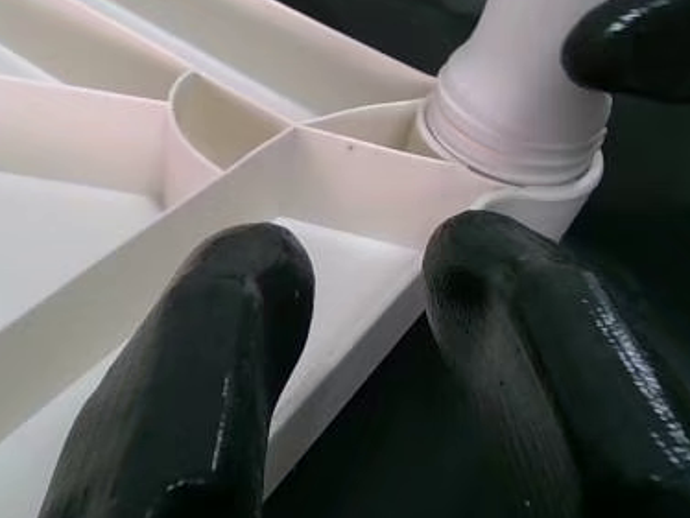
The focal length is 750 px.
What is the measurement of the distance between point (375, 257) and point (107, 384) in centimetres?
10.6

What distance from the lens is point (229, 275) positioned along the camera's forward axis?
0.077 m

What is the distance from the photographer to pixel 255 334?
0.071m

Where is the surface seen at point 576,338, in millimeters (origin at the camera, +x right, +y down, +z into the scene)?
(20, 7, 68)

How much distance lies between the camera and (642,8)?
0.159m

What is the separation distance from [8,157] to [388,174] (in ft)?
0.308

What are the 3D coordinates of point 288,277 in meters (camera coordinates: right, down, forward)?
(-0.007, 0.002, 0.083)

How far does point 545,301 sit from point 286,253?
29 mm

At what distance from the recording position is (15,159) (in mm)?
177

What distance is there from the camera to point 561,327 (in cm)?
6.9

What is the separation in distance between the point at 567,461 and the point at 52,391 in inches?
3.84

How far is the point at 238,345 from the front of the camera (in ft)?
0.223

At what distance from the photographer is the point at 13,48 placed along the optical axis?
0.684 feet

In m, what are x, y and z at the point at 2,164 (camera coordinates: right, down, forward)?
(-0.086, -0.023, 0.178)

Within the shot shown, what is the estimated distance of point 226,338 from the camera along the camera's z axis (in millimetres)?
68

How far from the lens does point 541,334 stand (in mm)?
70
